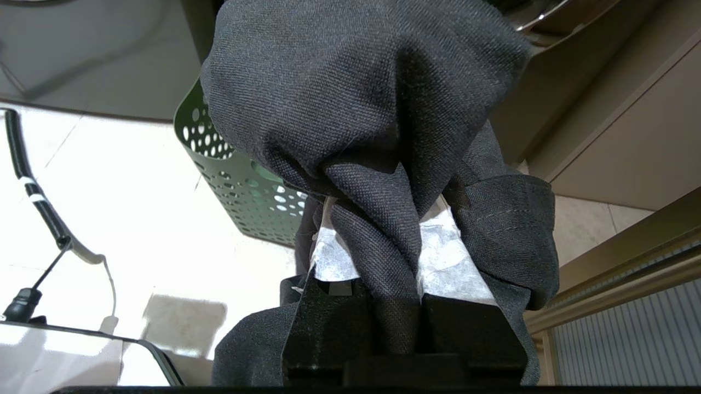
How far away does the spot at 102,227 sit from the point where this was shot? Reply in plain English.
70.7 cm from the camera.
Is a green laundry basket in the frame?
yes
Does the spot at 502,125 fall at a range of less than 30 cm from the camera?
no
